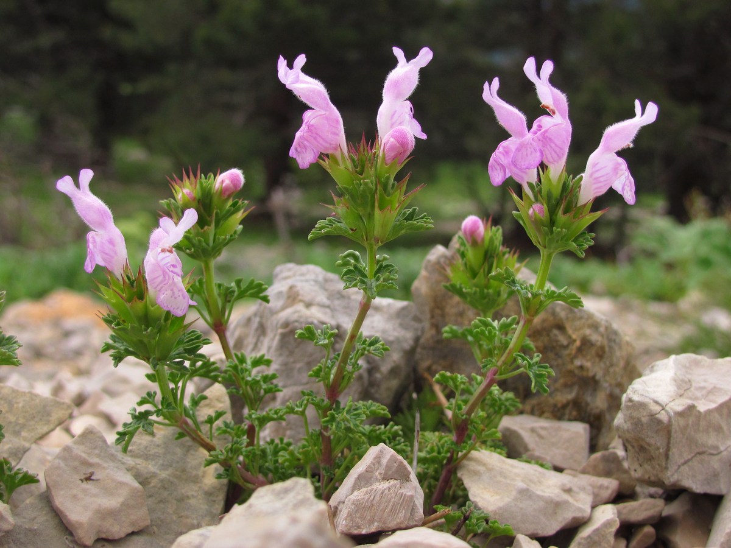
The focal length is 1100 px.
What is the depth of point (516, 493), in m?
0.24
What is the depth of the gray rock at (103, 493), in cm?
23.5
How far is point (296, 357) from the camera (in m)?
0.29
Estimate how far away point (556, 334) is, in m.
0.30
